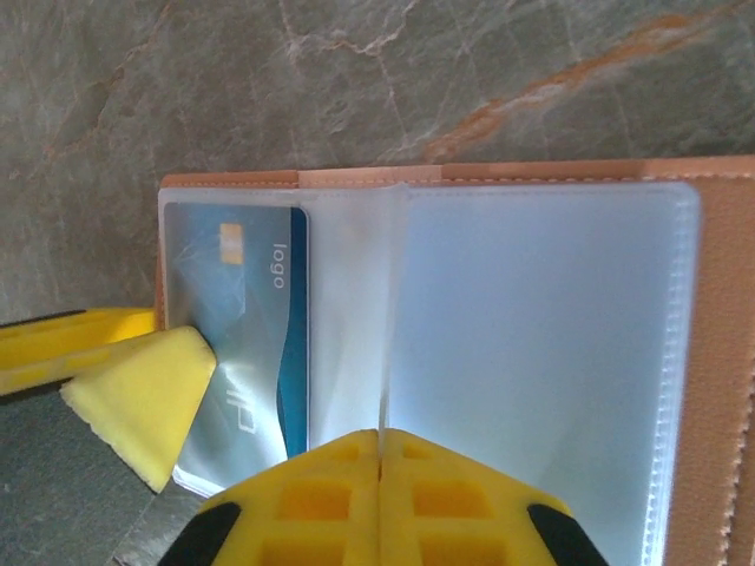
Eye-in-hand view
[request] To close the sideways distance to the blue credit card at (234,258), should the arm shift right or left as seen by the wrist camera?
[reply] Left.
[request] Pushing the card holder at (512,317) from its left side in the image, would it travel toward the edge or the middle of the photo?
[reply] The edge.
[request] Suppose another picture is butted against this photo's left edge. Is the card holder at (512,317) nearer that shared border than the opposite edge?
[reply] No.
